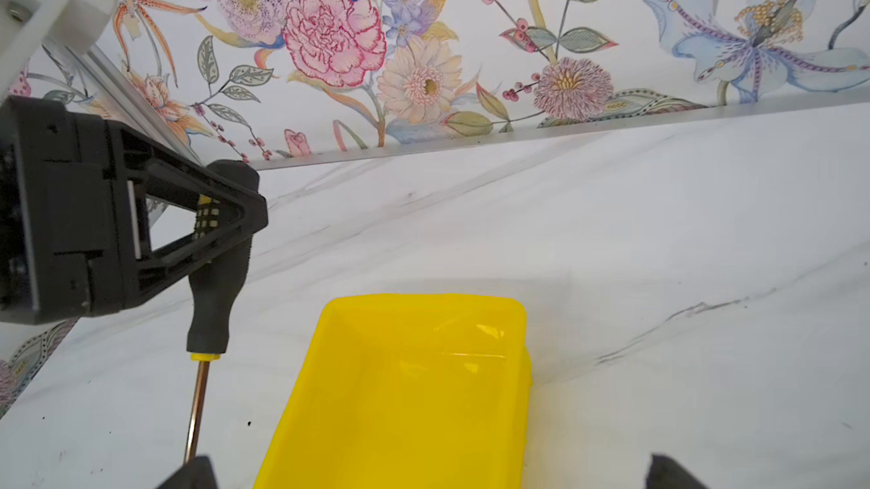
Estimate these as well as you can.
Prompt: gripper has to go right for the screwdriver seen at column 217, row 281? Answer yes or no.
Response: no

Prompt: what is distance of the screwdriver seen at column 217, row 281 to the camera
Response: around 21.3 cm

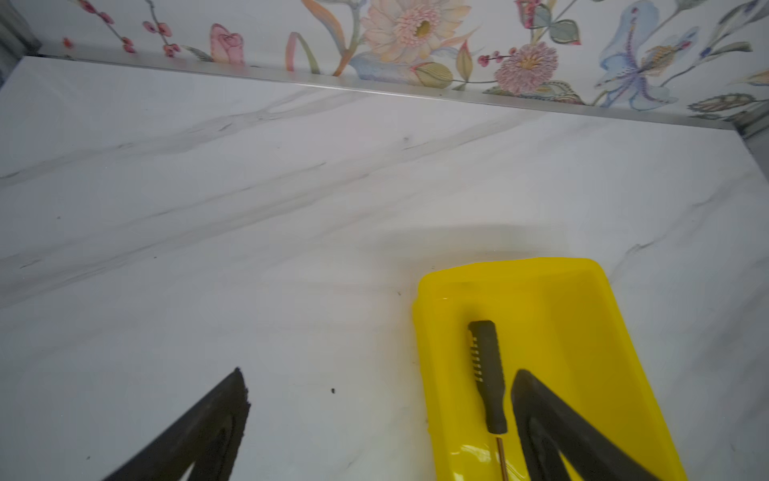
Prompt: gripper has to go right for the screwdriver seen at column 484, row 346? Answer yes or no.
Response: yes

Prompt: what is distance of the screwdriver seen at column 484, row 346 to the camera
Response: around 25.8 cm

